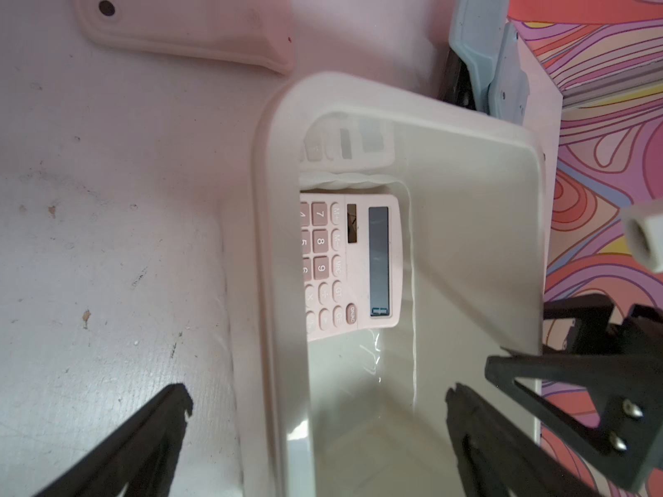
Looking at the spot at 29,329 and the spot at 128,480, what sits nearer the lens is the spot at 128,480.
The camera's distance to the spot at 635,68 comes out to 60.5 centimetres.
The spot at 11,285 lies at roughly 14.2 centimetres from the camera.
The z-distance from the camera to the spot at 61,244 is 15.3 centimetres.
The estimated depth of the spot at 27,337 from the camera is 14.7 centimetres.
The straight-line distance between the spot at 29,329 and the spot at 634,196 is 91.8 centimetres.
